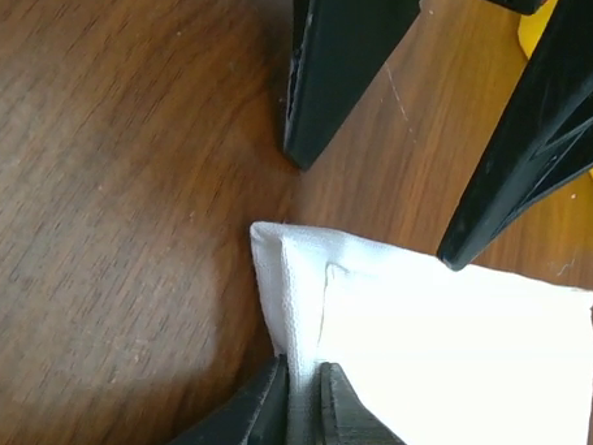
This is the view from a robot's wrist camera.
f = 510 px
1. Determine the left-right offset of the cream-white cloth napkin at (472, 359) from the fingertips.
Right 0.072 m.
2. What is the forward (approach-axis) distance from the jaw tips to the cream-white cloth napkin at (472, 359)?
0.048 m.
